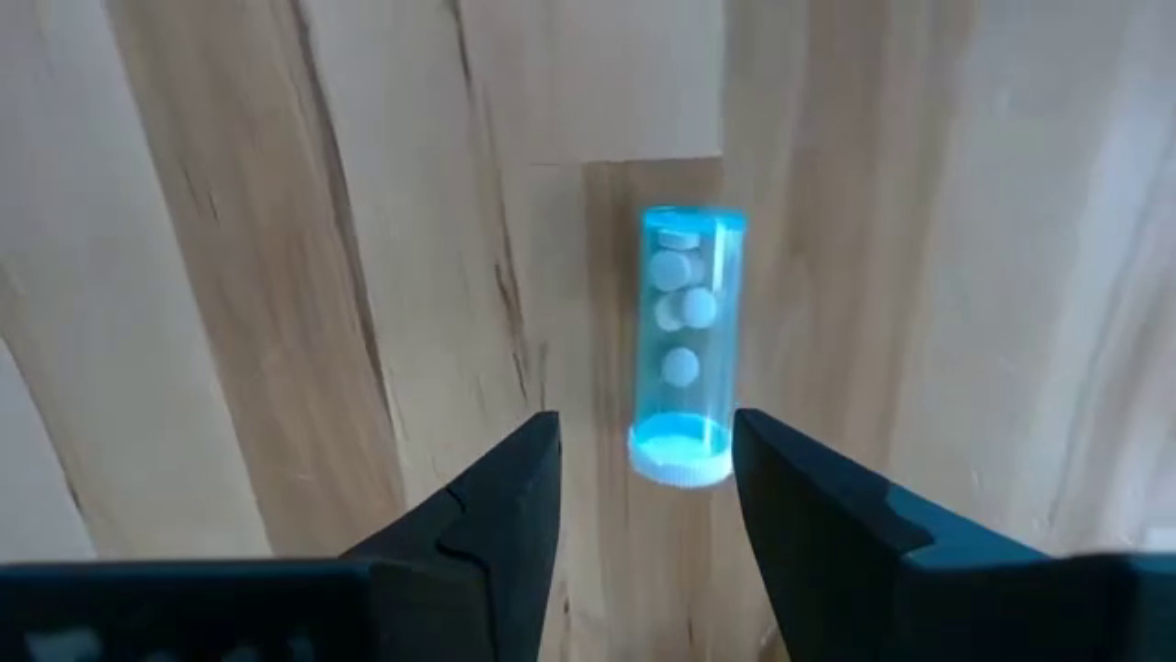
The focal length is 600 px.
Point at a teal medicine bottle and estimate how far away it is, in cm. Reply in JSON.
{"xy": [691, 236], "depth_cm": 13.2}
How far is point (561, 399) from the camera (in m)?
0.161
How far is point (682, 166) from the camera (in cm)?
13.9
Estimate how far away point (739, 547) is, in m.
0.180
